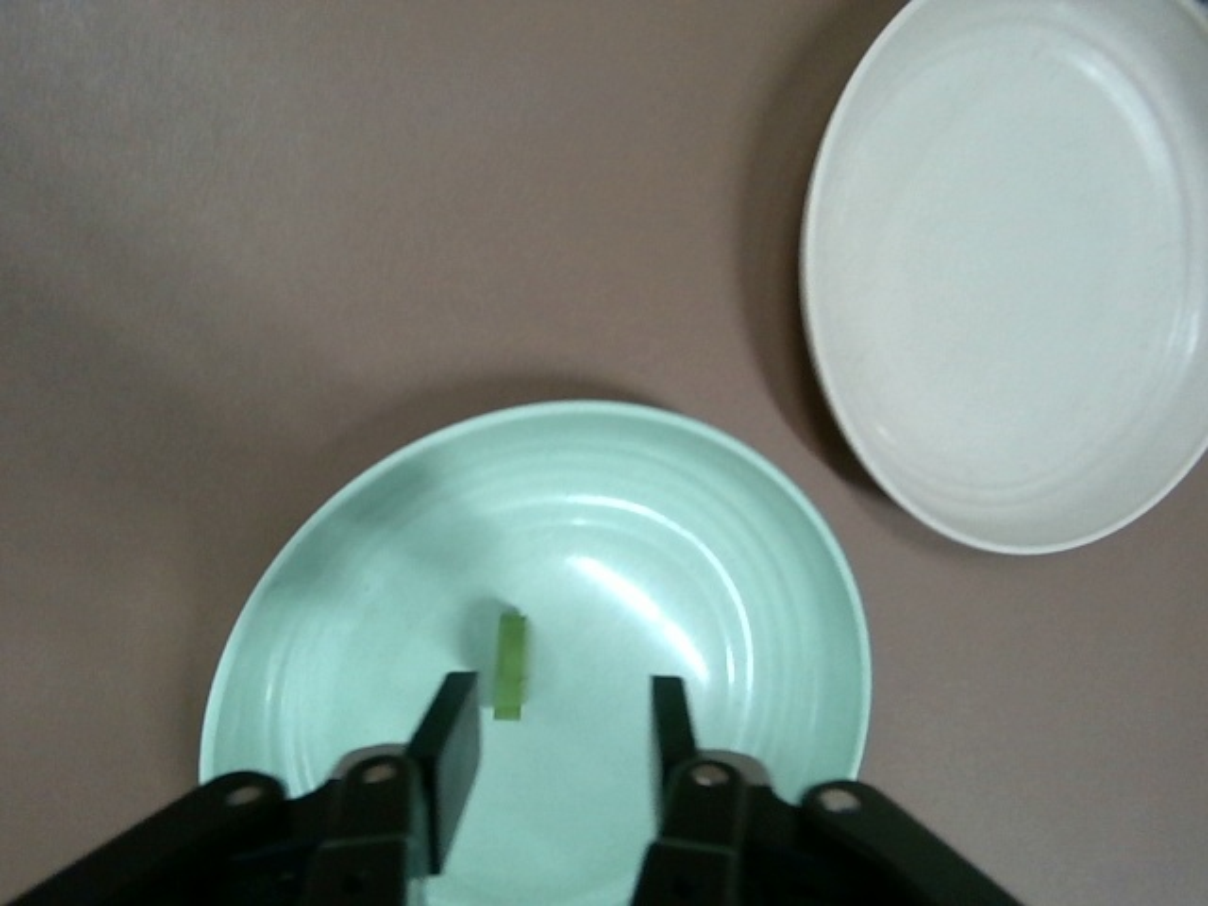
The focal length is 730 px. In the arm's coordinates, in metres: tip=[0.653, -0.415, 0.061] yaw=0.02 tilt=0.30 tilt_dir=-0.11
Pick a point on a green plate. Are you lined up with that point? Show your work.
Green plate: at (652, 546)
Where the gripper would land: (519, 648)
Error right in the image ≈ 0.045 m
Error up in the image ≈ 0.026 m
Image right, in the arm's axes = (cos(yaw), sin(yaw)) = (cos(0.02), sin(0.02)) = (1.000, 0.020)
Image up, in the arm's axes = (-sin(yaw), cos(yaw)) = (-0.020, 1.000)
Move = error right × image right + error up × image up = 0.045 × (1.000, 0.020) + 0.026 × (-0.020, 1.000) = (0.044, 0.027) m
Target = tip + move = (0.653, -0.415) + (0.044, 0.027) = (0.697, -0.388) m
Length of the move = √(0.044² + 0.027²) = 0.052 m
Lined up (within 0.02 m)? 0.052 ≥ 0.02, so no
